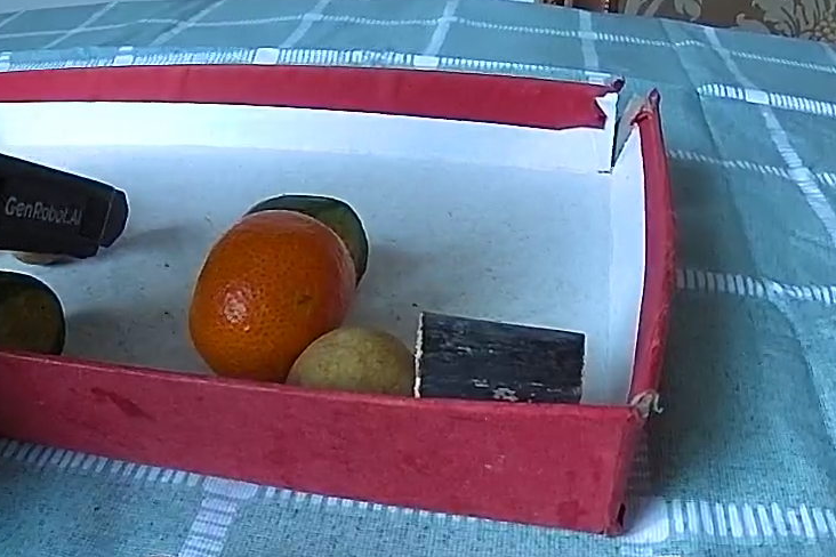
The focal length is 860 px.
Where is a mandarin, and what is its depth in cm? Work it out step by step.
Position in the image: (275, 285)
Edge pixels: (202, 356), (331, 230)
Size in the image = sqrt((331 - 202)**2 + (356 - 230)**2) = 180 px
Actual size ~ 4.3 cm
Depth = focal length * actual size / size in the image = 860 * 4.3 / 180 = 20.5 cm
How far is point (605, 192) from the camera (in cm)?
30.6
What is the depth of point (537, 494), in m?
0.173
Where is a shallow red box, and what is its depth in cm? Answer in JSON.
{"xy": [440, 152], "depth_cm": 32.4}
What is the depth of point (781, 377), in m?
0.224
